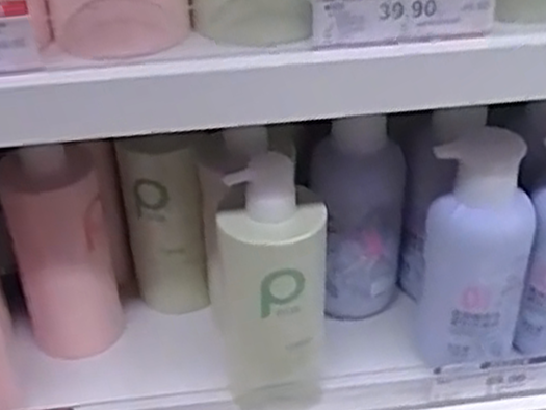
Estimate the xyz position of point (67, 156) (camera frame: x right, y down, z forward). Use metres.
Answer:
(-0.151, -0.035, 0.609)

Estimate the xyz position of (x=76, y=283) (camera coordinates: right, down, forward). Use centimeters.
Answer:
(-16.2, 6.5, 68.2)

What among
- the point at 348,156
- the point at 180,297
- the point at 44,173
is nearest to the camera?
the point at 44,173

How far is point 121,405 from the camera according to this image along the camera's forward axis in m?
0.62

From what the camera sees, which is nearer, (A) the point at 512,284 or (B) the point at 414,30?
(B) the point at 414,30

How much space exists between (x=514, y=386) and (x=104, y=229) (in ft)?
1.18

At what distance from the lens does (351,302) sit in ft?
2.37

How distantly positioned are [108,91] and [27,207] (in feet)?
0.71

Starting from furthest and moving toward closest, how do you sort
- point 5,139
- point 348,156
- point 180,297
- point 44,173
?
point 180,297
point 348,156
point 44,173
point 5,139

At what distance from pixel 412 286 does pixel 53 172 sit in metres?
0.33

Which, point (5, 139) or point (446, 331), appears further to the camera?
point (446, 331)

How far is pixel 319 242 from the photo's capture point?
0.62m

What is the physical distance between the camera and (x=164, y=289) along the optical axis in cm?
74.4

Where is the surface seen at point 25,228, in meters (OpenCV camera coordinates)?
(-0.189, 0.018, 0.632)

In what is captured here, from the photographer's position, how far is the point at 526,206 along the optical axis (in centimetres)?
62.4

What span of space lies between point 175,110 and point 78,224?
23.5cm

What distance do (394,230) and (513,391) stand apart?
162 millimetres

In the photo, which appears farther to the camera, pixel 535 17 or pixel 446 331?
pixel 446 331

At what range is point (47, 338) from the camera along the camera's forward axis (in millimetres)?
710

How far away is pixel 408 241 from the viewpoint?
0.72 metres

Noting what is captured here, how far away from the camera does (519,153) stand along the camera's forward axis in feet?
1.95

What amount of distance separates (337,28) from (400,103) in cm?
5.5

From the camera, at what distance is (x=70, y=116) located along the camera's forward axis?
43.5 cm
